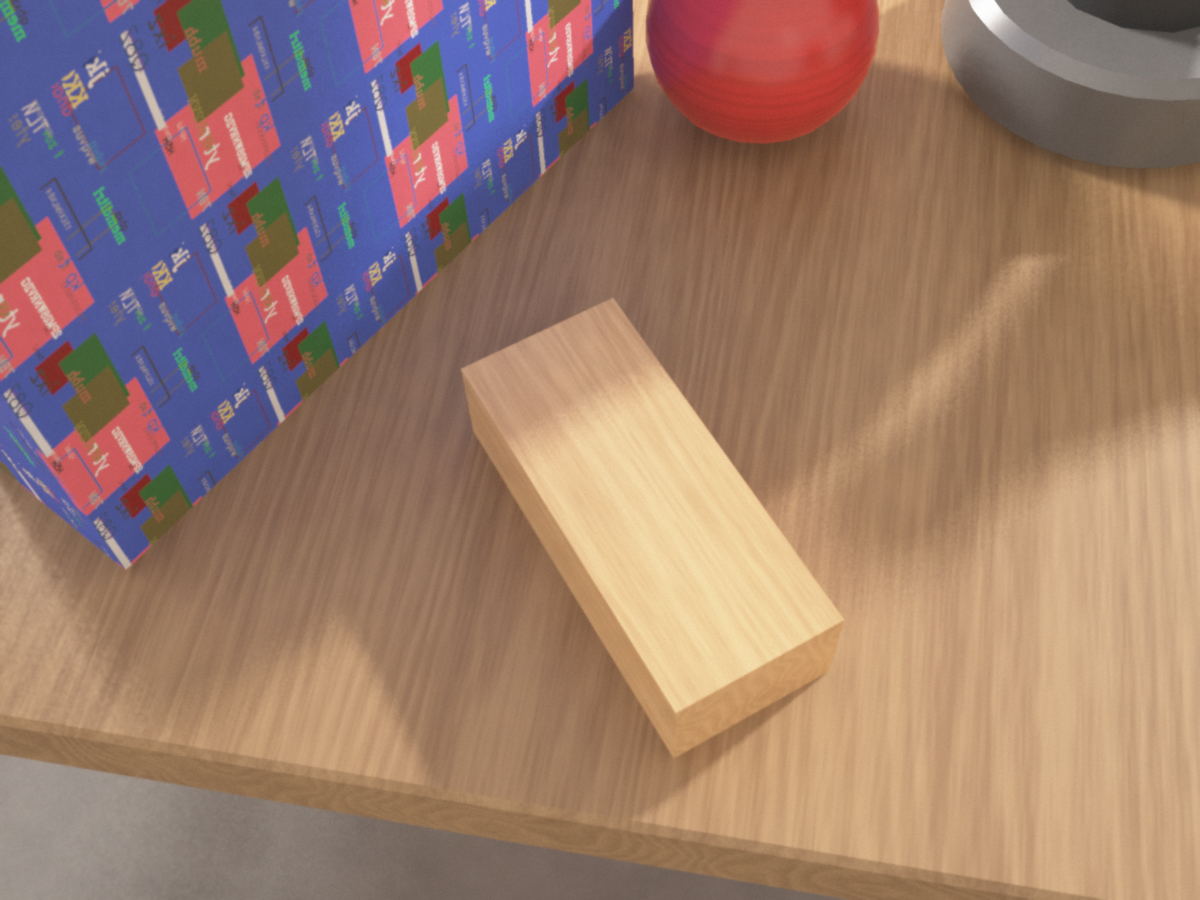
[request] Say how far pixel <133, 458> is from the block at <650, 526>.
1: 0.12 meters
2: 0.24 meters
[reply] 1
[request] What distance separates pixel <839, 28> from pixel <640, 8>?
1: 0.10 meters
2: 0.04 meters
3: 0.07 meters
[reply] 1
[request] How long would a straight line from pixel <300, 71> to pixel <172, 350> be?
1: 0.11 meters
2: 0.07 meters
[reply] 2
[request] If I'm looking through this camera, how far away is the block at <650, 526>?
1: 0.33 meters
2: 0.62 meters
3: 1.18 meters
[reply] 1
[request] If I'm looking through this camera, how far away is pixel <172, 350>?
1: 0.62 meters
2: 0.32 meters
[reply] 2
